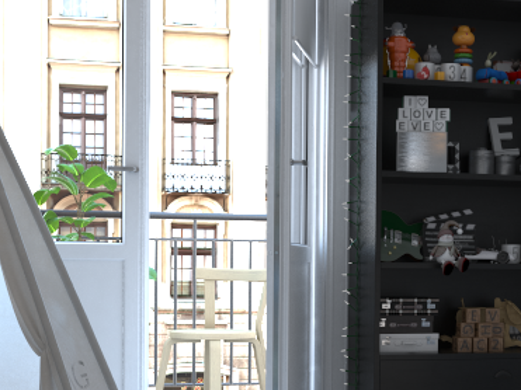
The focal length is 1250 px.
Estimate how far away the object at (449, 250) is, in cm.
415.1
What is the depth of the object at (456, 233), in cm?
443.1
